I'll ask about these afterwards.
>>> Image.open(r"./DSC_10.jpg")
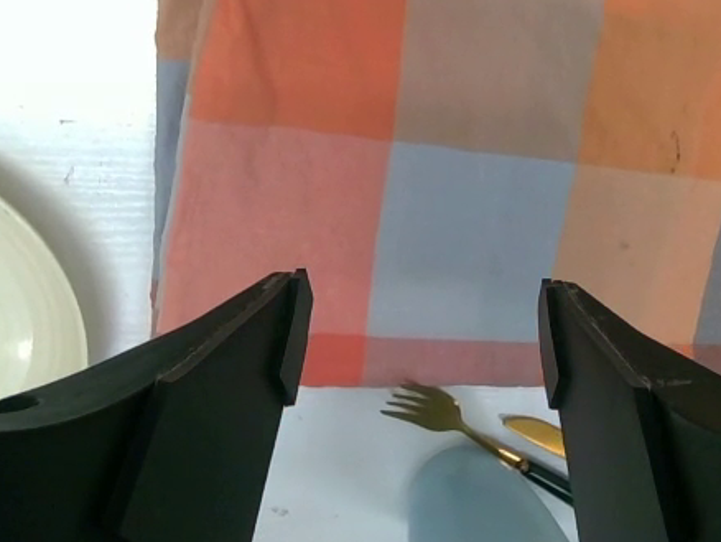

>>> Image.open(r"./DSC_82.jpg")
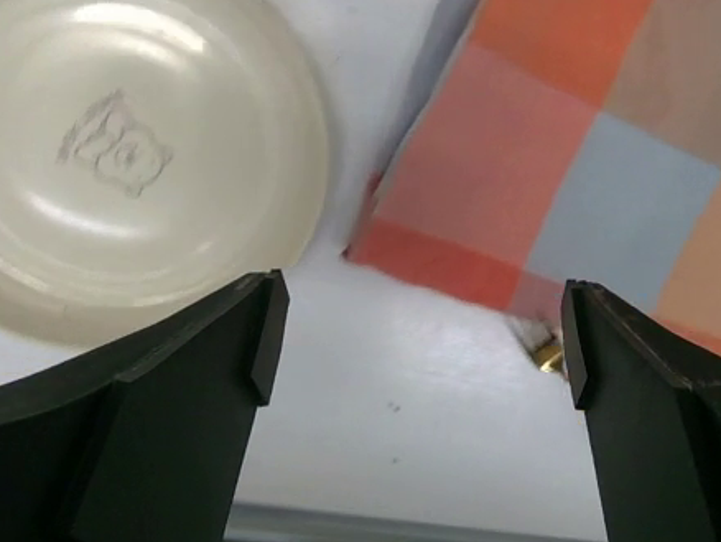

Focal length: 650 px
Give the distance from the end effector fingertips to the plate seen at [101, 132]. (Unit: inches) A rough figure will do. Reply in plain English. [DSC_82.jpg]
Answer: The plate seen at [101, 132] is 9 inches away.
